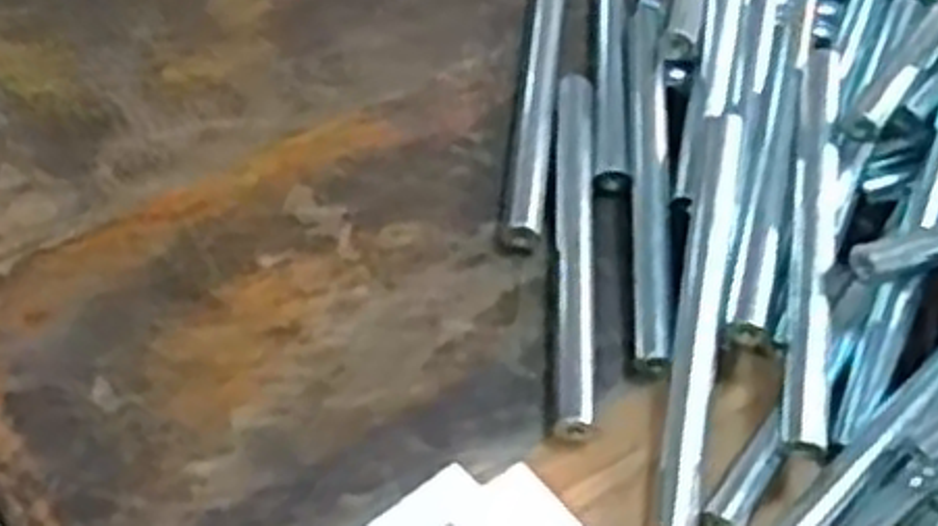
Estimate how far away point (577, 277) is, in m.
0.506
